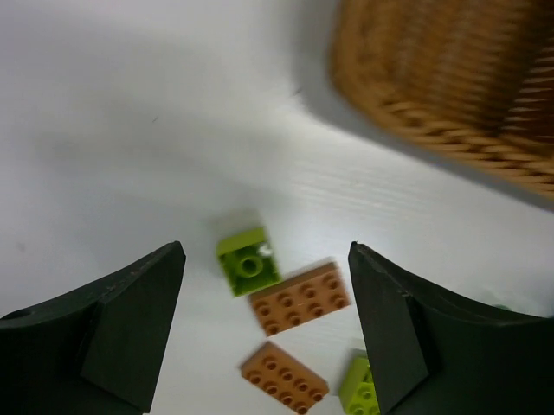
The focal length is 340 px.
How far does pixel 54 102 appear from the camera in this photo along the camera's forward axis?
0.180 metres

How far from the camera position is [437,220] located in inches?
9.02

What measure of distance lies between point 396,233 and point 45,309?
20.1 cm

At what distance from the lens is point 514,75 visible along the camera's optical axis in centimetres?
19.7

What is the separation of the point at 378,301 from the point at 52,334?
88 millimetres

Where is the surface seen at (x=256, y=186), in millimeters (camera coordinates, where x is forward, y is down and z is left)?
(207, -13, 14)

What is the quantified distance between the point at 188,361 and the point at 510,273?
0.805ft

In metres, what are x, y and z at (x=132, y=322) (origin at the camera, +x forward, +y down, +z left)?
(0.099, 0.034, 0.043)

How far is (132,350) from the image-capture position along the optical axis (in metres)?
0.099

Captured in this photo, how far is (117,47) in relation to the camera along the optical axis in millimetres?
175

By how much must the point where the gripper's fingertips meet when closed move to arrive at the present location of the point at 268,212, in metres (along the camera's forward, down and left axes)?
(0.064, -0.016, 0.000)

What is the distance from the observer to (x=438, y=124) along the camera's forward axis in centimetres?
14.8

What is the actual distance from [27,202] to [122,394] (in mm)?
155

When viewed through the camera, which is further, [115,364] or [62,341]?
[115,364]

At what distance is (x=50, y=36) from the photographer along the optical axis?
0.559 ft

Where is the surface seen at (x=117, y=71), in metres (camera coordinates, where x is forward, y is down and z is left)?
(0.179, -0.073, 0.087)

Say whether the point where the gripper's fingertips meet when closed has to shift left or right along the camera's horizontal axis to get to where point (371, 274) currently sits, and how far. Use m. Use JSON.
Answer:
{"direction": "right", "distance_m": 0.038}

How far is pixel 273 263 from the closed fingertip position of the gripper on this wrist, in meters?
0.058

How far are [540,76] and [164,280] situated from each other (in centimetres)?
22.4

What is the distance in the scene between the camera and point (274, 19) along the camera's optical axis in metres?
0.180

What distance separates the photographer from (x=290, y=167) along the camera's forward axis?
206 mm

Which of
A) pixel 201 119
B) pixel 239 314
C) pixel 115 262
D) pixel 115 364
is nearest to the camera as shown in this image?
pixel 115 364

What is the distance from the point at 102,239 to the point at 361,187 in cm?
16.4

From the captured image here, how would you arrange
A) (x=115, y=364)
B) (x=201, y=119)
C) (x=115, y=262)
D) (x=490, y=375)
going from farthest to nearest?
(x=115, y=262) > (x=201, y=119) > (x=115, y=364) > (x=490, y=375)

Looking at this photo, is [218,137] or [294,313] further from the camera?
[294,313]

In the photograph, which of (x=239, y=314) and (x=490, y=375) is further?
(x=239, y=314)

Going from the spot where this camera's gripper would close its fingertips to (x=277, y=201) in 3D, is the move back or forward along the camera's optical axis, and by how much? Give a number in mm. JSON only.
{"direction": "forward", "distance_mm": 62}
